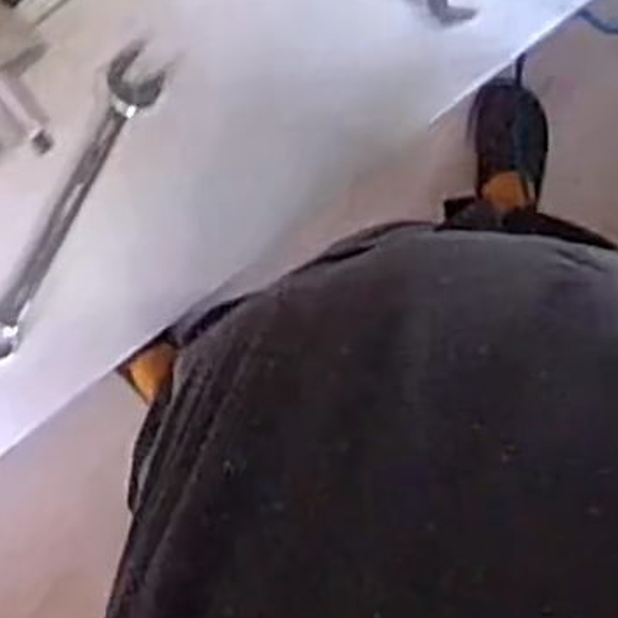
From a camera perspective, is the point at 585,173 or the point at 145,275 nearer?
the point at 145,275

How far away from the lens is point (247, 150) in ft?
3.074

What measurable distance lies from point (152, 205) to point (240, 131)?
0.095 m

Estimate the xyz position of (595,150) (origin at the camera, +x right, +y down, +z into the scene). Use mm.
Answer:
(401, -223, 1604)

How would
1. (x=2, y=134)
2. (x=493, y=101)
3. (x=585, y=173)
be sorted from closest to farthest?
1. (x=2, y=134)
2. (x=493, y=101)
3. (x=585, y=173)

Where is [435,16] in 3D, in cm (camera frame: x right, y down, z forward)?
(10.5, -24.0, 92.3)

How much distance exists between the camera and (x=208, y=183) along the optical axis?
939mm

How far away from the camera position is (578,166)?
1.617m

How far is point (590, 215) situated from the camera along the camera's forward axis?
1629 millimetres

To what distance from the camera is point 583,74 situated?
61.97 inches

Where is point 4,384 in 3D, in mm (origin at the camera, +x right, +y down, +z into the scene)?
(-253, 63, 949)

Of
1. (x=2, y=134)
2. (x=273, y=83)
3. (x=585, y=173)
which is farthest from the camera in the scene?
(x=585, y=173)

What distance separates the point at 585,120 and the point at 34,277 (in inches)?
36.61

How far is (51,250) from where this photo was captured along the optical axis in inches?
36.53

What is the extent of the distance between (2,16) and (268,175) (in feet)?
1.082

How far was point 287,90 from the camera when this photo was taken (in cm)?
92.8

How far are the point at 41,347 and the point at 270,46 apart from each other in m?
0.313

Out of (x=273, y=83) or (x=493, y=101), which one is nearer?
(x=273, y=83)

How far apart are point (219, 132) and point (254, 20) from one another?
9.7 centimetres

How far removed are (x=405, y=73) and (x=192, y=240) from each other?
0.738 ft

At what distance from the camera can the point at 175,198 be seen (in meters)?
0.937

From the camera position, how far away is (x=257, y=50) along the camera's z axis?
0.918 metres
